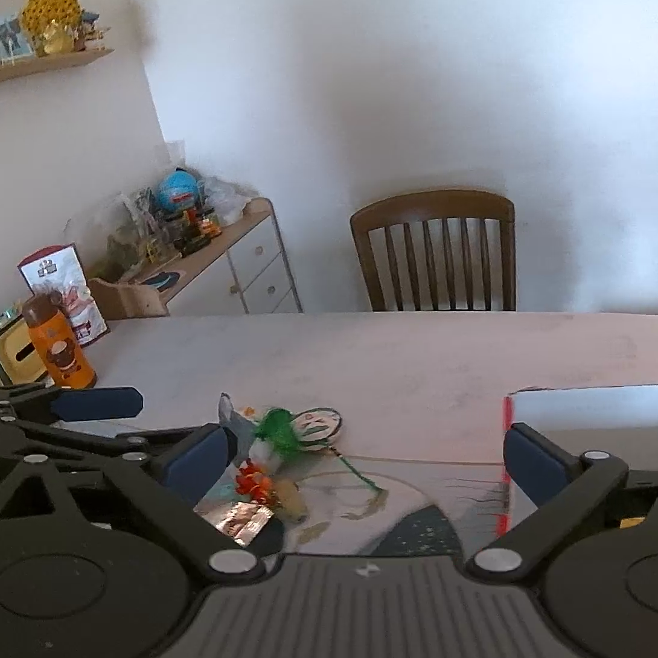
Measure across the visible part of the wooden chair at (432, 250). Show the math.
Physical size: about 43.8 cm
Edge pixels: (355, 250), (515, 250)
Size in the image = 515 - 355 = 160 px
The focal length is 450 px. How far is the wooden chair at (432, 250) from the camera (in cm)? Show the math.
Depth = focal length * physical size / size in the image = 450 * 43.8 / 160 = 123.2 cm
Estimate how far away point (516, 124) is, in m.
1.10
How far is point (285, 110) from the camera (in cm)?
123.7
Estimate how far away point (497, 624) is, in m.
0.04
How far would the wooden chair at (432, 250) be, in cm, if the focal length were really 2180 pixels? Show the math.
Depth = focal length * physical size / size in the image = 2180 * 43.8 / 160 = 596.8 cm
